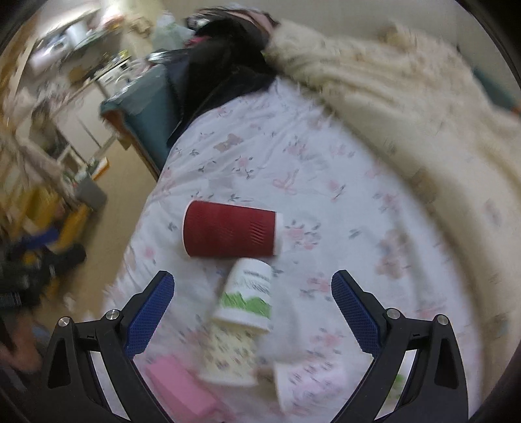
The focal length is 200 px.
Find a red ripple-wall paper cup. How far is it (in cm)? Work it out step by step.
Position in the image: (214, 229)
Edge pixels: (182, 227), (282, 234)
Span in pixels = √((282 - 182)² + (234 - 227)²) = 100 px
Actual span ≈ 12.7 cm
Depth = focal length · actual span / span in pixels = 200 · 12.7 / 100 = 25.4 cm
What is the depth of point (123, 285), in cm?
28.0
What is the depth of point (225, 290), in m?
0.216
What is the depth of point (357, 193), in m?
0.304
